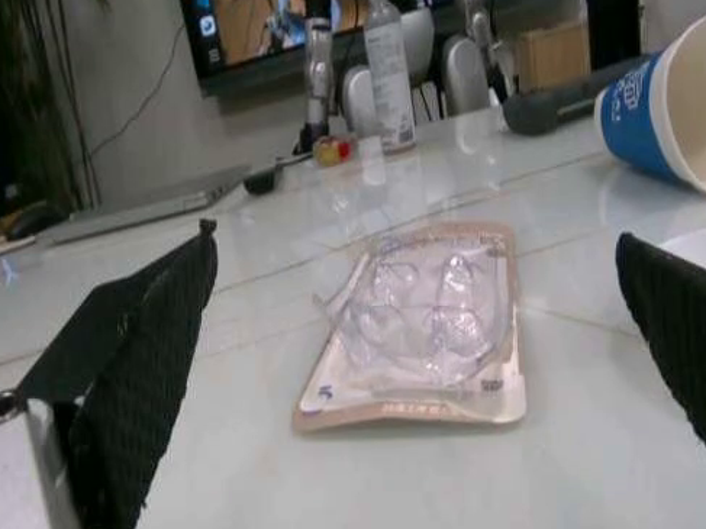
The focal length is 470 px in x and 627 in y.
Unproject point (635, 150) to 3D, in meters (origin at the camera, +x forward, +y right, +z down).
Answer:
(0.348, 0.216, -0.066)

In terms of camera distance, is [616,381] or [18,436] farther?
[616,381]

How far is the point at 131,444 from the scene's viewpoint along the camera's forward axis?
0.08 meters

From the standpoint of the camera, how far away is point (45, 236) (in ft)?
2.68

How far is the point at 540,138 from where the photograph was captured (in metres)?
0.56

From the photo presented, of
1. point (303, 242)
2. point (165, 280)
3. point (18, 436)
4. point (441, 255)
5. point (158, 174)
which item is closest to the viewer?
point (18, 436)

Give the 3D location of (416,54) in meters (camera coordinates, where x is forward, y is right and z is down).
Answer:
(0.982, 0.135, -0.336)

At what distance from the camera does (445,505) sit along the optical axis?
170mm

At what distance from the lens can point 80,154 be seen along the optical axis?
265.4cm

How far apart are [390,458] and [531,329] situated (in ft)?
0.32

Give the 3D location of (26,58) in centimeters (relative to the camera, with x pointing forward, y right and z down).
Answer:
(237.3, -165.9, -78.5)

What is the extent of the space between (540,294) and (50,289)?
53.8cm

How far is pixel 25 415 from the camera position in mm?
67

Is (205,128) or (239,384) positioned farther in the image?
(205,128)

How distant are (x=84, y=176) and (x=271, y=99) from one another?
3.667 feet

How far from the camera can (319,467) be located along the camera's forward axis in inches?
8.00

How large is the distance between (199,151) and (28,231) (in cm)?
182.0

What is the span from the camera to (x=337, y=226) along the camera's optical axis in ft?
1.54

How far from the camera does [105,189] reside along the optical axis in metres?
2.74

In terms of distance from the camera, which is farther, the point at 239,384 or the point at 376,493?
the point at 239,384

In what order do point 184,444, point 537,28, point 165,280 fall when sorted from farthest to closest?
point 537,28 > point 184,444 > point 165,280

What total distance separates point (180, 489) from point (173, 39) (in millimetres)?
2635

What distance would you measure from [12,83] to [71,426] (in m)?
2.87
